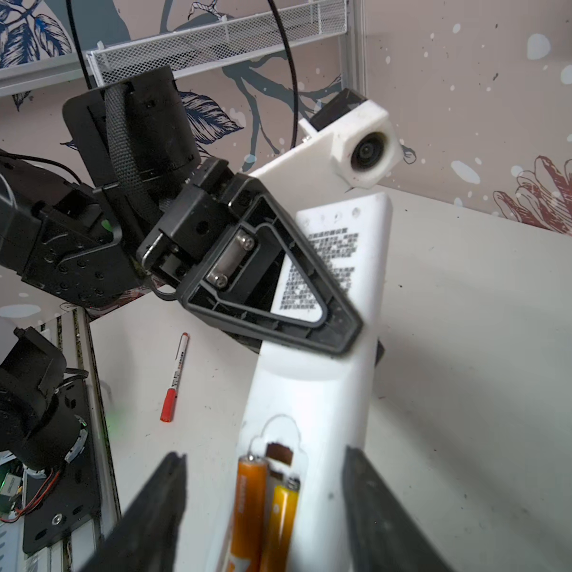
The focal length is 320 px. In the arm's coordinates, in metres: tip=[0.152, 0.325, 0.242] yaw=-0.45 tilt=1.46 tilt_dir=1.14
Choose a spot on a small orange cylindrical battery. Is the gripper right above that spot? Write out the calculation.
Small orange cylindrical battery: pixel (251, 465)
Going straight down, the gripper lands at: (273, 500)
Gap right in the picture ≈ -0.006 m
Gap up in the picture ≈ 0.008 m
Picture right, in the arm's axes = (cos(yaw), sin(yaw)) = (cos(-0.45), sin(-0.45)) = (0.900, -0.435)
Picture up, in the arm's axes = (-sin(yaw), cos(yaw)) = (0.435, 0.900)
Move = gap right × picture right + gap up × picture up = -0.006 × (0.900, -0.435) + 0.008 × (0.435, 0.900) = (-0.002, 0.010) m
Target = tip + move = (0.152, 0.325) + (-0.002, 0.010) = (0.150, 0.335) m
Length of the move = √((-0.002)² + 0.010²) = 0.010 m
Lined up (within 0.02 m)? 0.010 < 0.02, so yes
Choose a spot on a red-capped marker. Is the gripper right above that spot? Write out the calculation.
Red-capped marker: pixel (168, 410)
Going straight down, the gripper lands at: (273, 500)
Gap right in the picture ≈ -0.161 m
Gap up in the picture ≈ 0.200 m
Picture right, in the arm's axes = (cos(yaw), sin(yaw)) = (cos(-0.45), sin(-0.45)) = (0.900, -0.435)
Picture up, in the arm's axes = (-sin(yaw), cos(yaw)) = (0.435, 0.900)
Move = gap right × picture right + gap up × picture up = -0.161 × (0.900, -0.435) + 0.200 × (0.435, 0.900) = (-0.058, 0.250) m
Target = tip + move = (0.152, 0.325) + (-0.058, 0.250) = (0.094, 0.575) m
Length of the move = √((-0.058)² + 0.250²) = 0.257 m
Lined up (within 0.02 m)? 0.257 ≥ 0.02, so no
